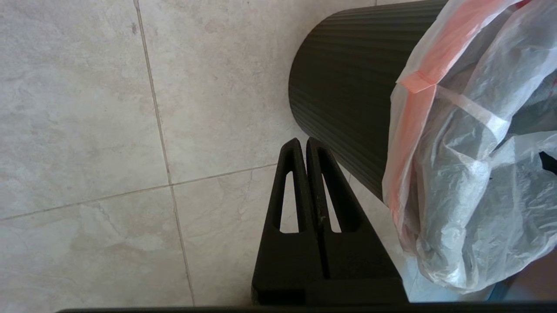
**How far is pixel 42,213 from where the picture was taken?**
0.328 m

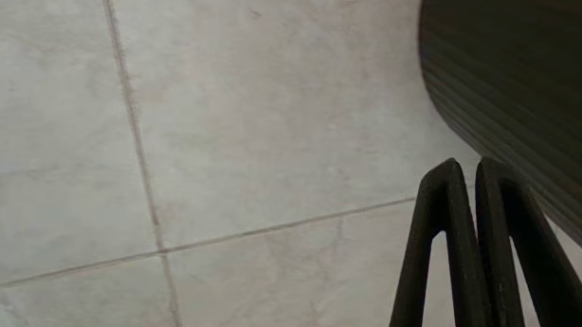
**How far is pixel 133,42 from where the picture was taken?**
0.347 m

